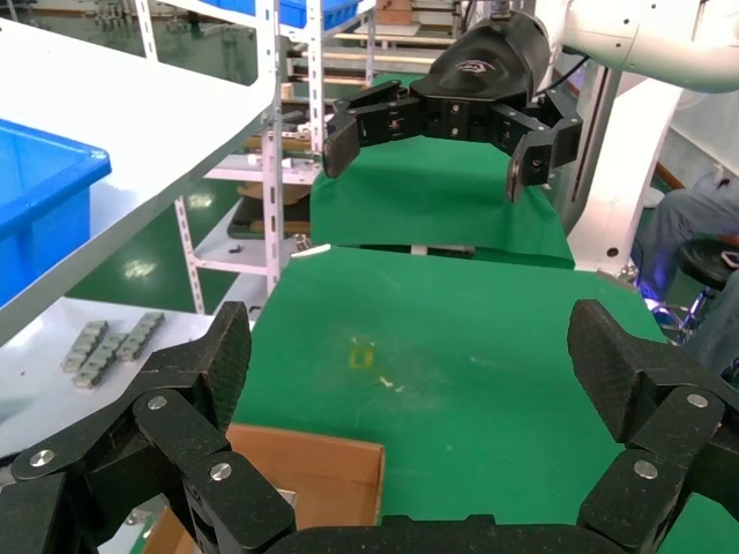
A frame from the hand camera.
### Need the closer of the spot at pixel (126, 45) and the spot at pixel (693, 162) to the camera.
the spot at pixel (693, 162)

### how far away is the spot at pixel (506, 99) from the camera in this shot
0.33 meters

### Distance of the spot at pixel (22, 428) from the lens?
0.69 meters

